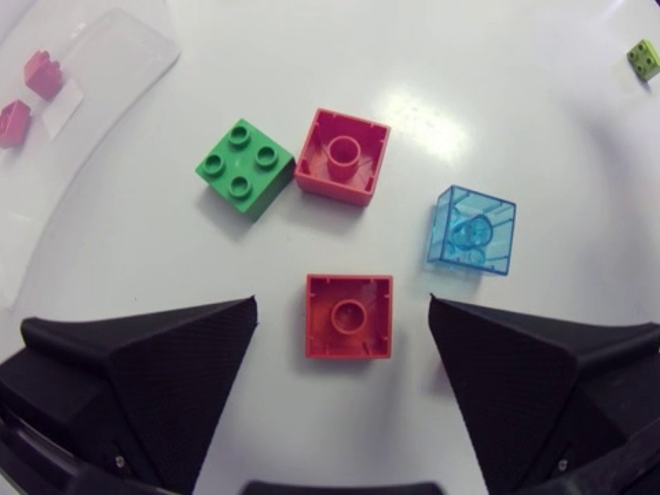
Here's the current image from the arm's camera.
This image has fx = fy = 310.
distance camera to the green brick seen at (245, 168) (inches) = 4.8
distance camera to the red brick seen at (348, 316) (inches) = 4.6
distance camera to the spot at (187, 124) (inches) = 5.7
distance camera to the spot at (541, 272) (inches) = 5.3
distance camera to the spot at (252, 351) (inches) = 5.2
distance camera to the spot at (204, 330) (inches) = 3.0
